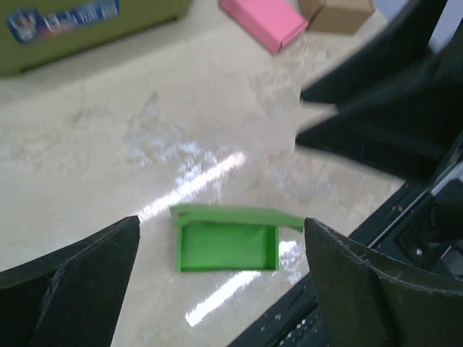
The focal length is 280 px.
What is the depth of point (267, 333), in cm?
35.9
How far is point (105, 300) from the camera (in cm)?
10.7
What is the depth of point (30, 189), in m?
0.330
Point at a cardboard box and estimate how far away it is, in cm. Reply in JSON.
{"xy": [331, 16], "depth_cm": 49.8}
